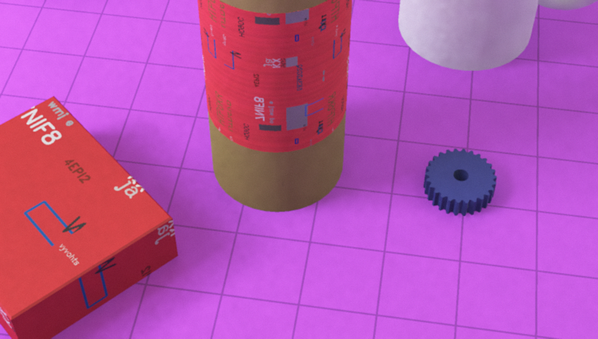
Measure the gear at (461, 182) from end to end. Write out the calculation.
Physical size ≈ 3.1 cm
Edges: (424, 176), (494, 188)
Apparent size = sqrt((494 - 424)^2 + (188 - 176)^2) = 71 px
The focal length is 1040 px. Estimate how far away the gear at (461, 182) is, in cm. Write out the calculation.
Distance = focal length * physical size / apparent size = 1040 * 3.1 / 71 = 45.4 cm
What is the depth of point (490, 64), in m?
0.516
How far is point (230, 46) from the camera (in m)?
0.391
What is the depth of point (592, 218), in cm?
45.8
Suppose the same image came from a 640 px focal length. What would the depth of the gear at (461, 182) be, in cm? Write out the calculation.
Distance = focal length * physical size / apparent size = 640 * 3.1 / 71 = 27.9 cm
